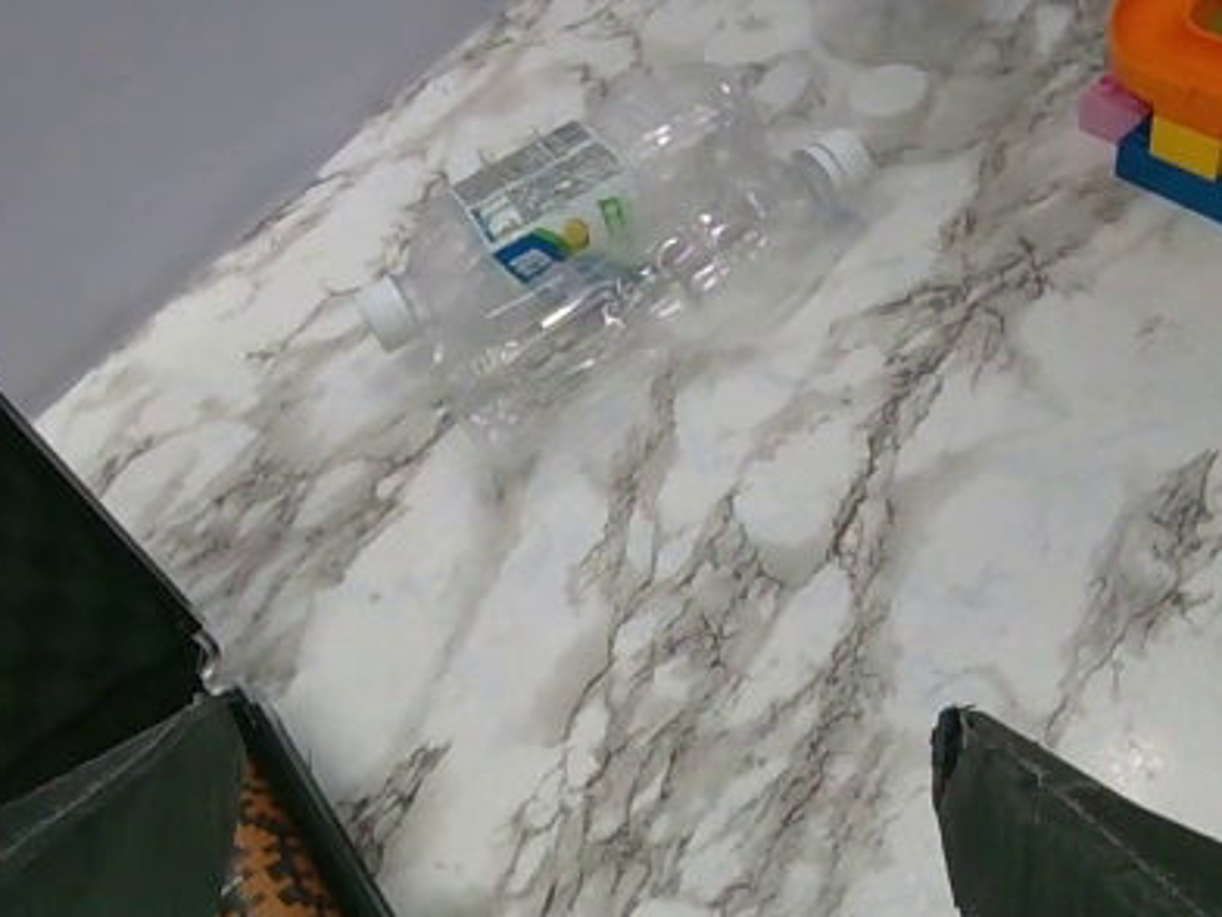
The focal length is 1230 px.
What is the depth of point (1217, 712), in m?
0.401
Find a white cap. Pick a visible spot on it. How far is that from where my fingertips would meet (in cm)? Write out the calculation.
Where the fingertips would meet: pixel (585, 743), depth ≈ 14.9 cm
White cap: pixel (890, 98), depth ≈ 59.1 cm
Ahead = object depth - fingertip depth = 59.1 - 14.9 = 44.2 cm
Right of the fingertips ≈ 12.9 cm
Down from the fingertips ≈ -25.7 cm
Straight-line distance = √(ahead² + right² + down²) = √(44.2² + 12.9² + (-25.7)²) = 52.7 cm
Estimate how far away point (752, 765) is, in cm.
43.1
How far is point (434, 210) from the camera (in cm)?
54.6
